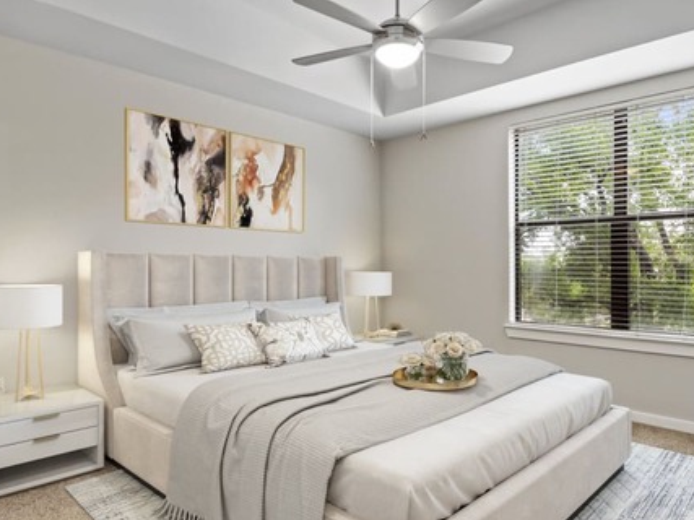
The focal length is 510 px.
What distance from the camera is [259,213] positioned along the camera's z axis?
15.0 feet

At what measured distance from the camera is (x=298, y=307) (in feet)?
14.0

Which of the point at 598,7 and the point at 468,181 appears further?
the point at 468,181

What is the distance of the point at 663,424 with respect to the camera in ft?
11.9

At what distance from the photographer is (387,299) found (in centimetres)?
559

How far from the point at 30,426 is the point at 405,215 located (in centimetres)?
370

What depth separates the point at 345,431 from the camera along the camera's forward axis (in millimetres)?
1960

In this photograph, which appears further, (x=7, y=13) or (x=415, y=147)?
(x=415, y=147)

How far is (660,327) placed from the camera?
3.68 metres

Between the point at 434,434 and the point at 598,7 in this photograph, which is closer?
the point at 434,434

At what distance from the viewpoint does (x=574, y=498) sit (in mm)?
2301

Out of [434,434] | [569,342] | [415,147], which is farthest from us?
[415,147]

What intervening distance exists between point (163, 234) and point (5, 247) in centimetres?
99

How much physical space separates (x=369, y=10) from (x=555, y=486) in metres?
3.24

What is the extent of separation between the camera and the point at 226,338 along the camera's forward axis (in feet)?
10.7

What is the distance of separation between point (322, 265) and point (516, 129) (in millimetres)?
2167

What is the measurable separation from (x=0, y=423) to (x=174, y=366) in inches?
35.1

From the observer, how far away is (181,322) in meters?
3.42

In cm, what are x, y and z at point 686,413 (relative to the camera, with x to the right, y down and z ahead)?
(248, 112, 352)

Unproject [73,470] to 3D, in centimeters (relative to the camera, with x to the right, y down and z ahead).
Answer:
(-159, 124, 309)

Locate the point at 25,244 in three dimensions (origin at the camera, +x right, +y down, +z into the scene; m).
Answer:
(-2.03, -0.09, 3.40)

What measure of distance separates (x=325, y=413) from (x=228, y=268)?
2245 mm

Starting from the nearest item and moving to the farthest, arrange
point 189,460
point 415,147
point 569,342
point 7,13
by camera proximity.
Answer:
point 189,460, point 7,13, point 569,342, point 415,147
